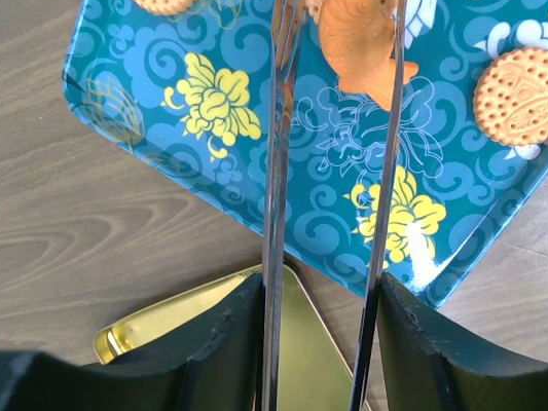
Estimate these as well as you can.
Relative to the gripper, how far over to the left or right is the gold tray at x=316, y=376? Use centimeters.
Left 0.4 cm

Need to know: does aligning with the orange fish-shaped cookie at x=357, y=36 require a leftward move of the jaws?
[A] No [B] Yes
[A] No

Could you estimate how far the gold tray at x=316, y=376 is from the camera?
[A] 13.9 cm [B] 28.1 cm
[B] 28.1 cm

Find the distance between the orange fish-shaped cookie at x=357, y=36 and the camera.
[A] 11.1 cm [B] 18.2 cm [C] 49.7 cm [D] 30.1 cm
[B] 18.2 cm

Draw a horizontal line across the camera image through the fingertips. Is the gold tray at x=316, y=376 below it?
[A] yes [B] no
[A] yes

